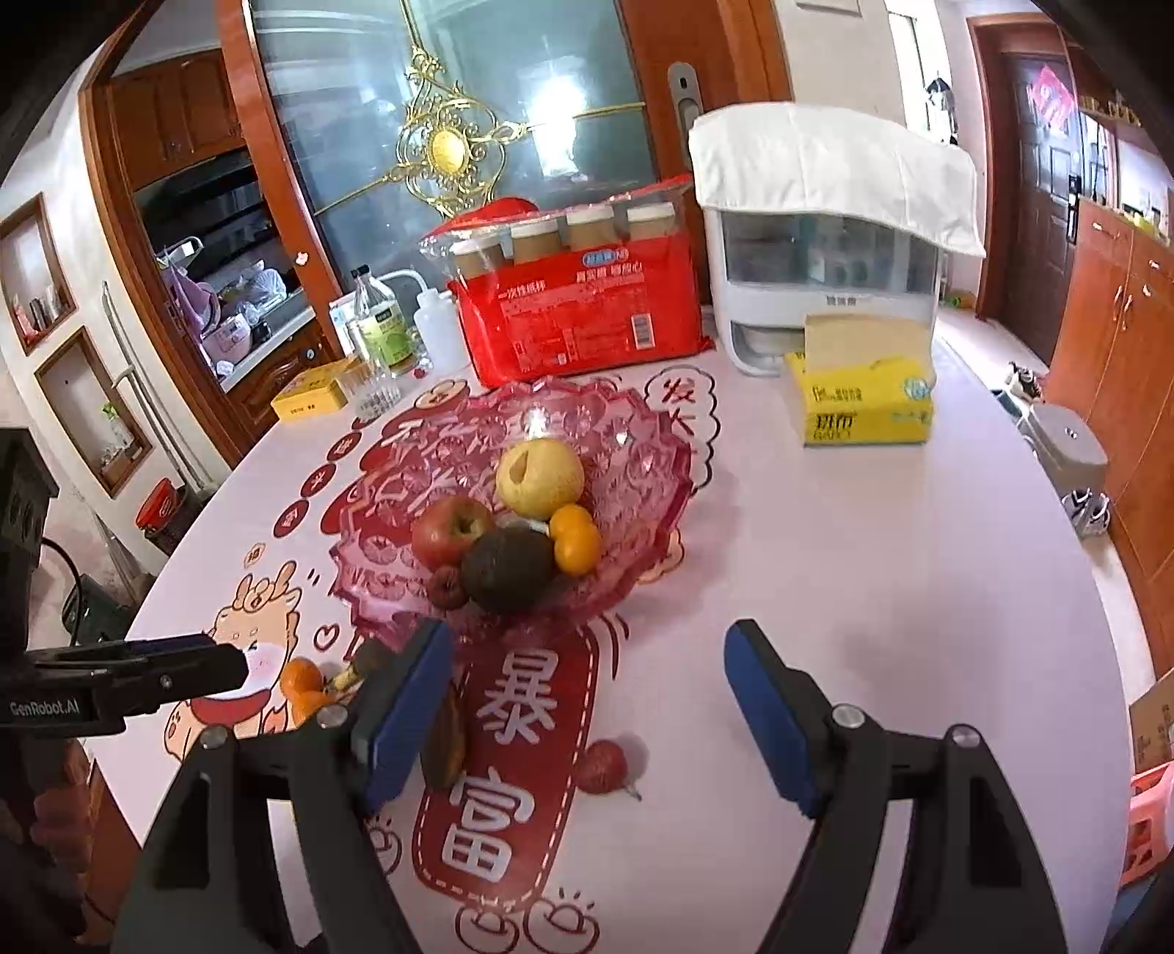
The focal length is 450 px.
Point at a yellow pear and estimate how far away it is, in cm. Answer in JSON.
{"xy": [540, 478], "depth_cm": 32.9}
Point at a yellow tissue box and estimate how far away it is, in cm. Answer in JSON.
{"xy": [866, 397], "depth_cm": 32.6}
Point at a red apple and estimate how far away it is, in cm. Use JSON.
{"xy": [450, 530], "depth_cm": 30.8}
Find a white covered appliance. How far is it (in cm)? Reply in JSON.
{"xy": [830, 243], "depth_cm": 33.3}
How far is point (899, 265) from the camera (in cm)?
31.9
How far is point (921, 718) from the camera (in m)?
0.19
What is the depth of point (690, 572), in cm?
31.1
